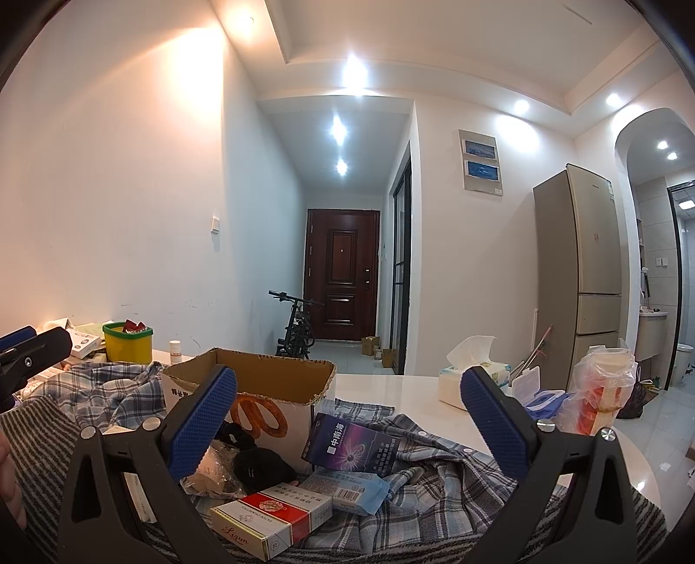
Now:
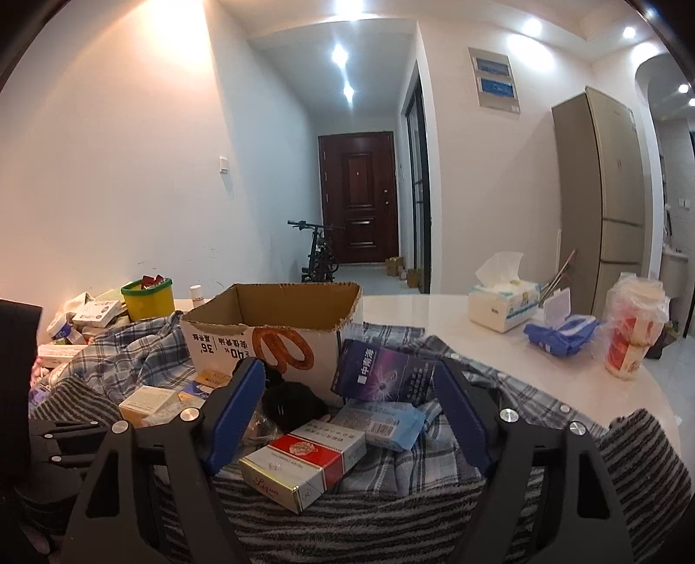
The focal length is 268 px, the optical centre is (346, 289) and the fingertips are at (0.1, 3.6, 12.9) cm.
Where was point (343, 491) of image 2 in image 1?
[309, 547]
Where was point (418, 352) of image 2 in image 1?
[386, 429]
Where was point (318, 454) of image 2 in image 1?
[286, 512]
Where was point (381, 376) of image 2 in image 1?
[349, 448]
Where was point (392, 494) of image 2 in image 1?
[356, 552]
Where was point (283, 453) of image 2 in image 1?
[253, 508]
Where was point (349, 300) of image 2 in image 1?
[323, 377]
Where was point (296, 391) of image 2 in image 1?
[267, 456]
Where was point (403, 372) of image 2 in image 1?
[370, 446]
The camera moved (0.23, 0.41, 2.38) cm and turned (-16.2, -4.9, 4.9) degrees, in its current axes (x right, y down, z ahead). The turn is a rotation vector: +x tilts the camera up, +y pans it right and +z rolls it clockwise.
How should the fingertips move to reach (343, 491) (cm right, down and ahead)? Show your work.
In image 1: (309, 547)
Lens distortion: too large to triangulate
Estimated depth ≈ 15.5 cm
Right of the camera ≈ -0.2 cm
Down from the camera ≈ 14.8 cm
From the fingertips = (right, down, depth) - fingertips = (-0.2, 14.8, 15.5) - (0.1, 3.6, 12.9) = (-0.3, 11.2, 2.6) cm
Is that point where the fingertips would close? no
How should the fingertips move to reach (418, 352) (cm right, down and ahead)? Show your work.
In image 1: (386, 429)
Lens distortion: too large to triangulate
Estimated depth ≈ 33.5 cm
Right of the camera ≈ 9.4 cm
Down from the camera ≈ 8.3 cm
From the fingertips = (right, down, depth) - fingertips = (9.4, 8.3, 33.5) - (0.1, 3.6, 12.9) = (9.3, 4.7, 20.6) cm
Is that point where the fingertips would close? no
